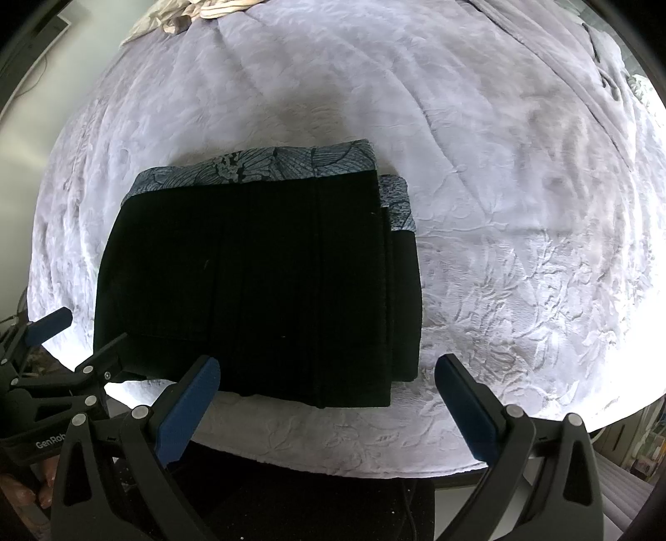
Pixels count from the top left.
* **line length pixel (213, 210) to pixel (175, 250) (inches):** 1.5
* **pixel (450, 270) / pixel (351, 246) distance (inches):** 3.9
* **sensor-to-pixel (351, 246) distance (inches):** 5.7
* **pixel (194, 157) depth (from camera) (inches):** 8.8
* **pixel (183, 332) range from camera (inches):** 5.4
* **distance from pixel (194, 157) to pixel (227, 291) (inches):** 7.1
